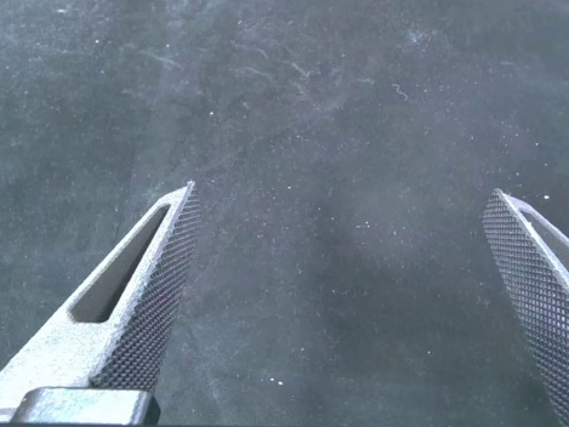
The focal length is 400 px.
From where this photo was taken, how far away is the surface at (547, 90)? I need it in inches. 9.7 inches
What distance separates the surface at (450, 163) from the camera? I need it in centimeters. 22.7 centimeters
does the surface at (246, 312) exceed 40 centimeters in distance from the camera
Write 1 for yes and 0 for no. 0
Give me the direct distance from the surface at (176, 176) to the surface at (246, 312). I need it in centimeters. 8.8 centimeters
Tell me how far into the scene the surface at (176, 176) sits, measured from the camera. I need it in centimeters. 22.9 centimeters
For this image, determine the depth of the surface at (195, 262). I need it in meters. 0.209 meters
